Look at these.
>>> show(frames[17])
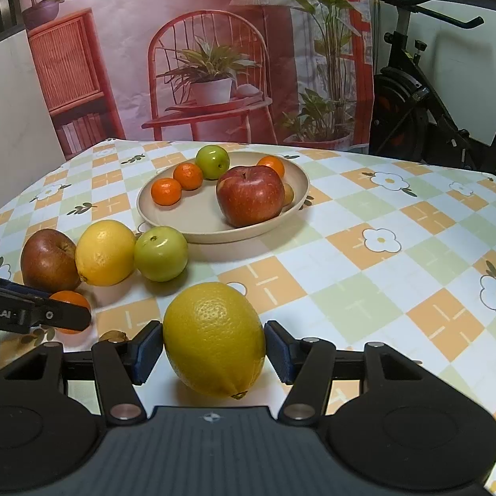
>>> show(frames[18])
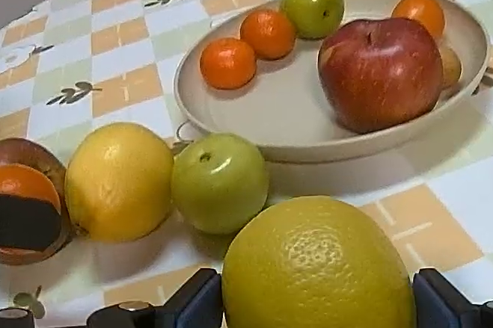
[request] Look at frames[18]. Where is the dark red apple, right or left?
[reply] Right.
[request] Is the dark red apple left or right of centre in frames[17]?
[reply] Left.
